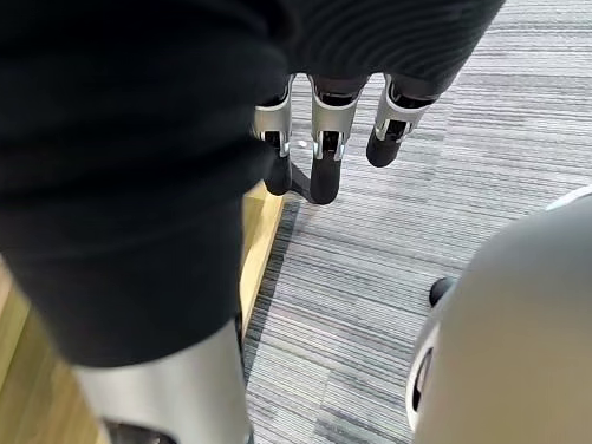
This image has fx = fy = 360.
What's the z-distance of pixel [483, 296] from the camera in centimeters?
12.0 centimeters.

Pixel [448, 171] is how far from the camera in centimeters?
57.4 centimeters.

Tell me the distance between pixel [483, 296] and pixel [318, 215]. [centimeters]
53.7 centimeters.

